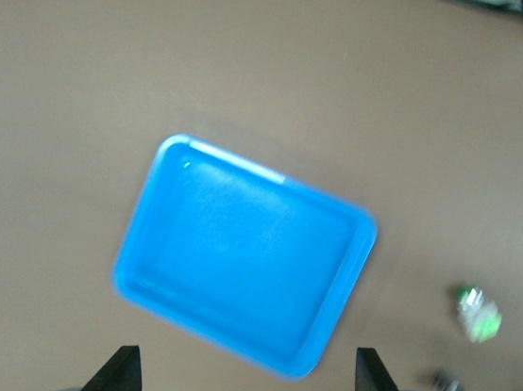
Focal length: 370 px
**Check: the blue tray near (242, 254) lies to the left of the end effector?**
Yep.

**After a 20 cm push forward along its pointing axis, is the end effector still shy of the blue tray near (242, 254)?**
Yep.

